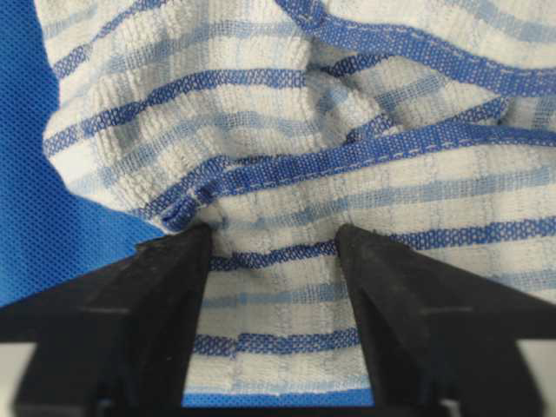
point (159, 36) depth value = 14.6 cm.
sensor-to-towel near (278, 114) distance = 15.3 cm.
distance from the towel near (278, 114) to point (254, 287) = 4.9 cm.
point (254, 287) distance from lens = 16.0 cm.
